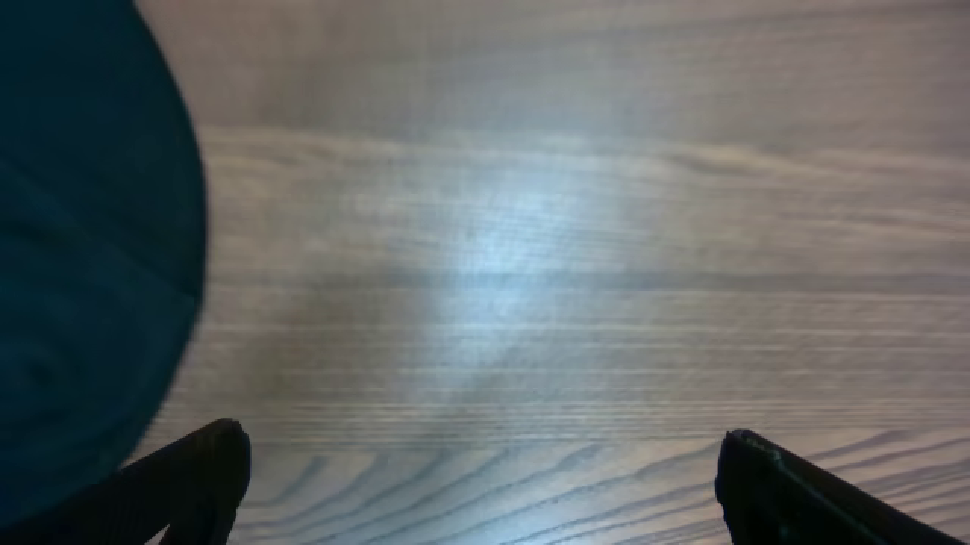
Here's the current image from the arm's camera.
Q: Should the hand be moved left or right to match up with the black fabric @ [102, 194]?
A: left
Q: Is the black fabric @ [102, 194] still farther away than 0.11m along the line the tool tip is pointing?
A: yep
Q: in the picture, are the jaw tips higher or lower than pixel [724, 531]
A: higher
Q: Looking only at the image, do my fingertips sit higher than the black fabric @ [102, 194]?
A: nope
